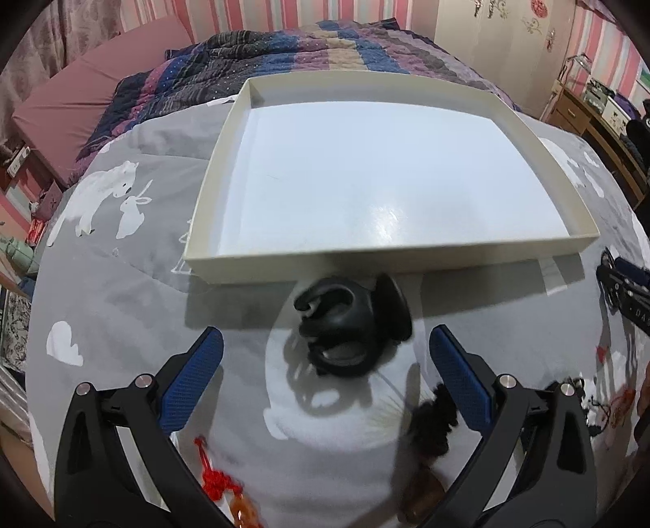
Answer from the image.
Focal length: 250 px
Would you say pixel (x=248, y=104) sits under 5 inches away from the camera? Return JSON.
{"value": false}
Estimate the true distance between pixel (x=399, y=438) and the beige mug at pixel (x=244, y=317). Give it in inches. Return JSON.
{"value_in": null}
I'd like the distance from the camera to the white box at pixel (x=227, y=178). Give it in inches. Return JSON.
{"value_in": 7.1}
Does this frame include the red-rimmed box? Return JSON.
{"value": false}
